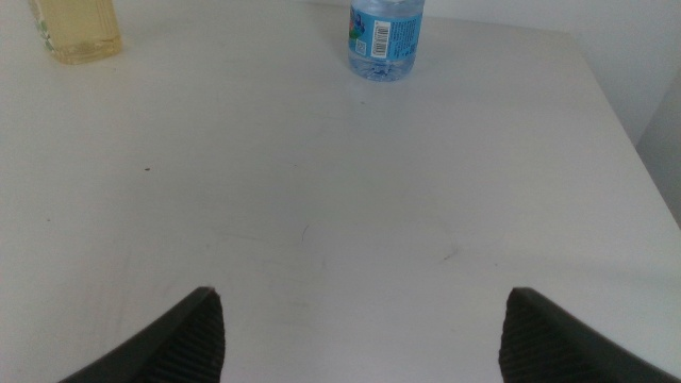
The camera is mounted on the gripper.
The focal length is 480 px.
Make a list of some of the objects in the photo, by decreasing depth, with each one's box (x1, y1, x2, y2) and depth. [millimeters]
1. clear plastic water bottle: [349, 0, 425, 81], 438 mm
2. yellow liquid bottle: [29, 0, 121, 64], 429 mm

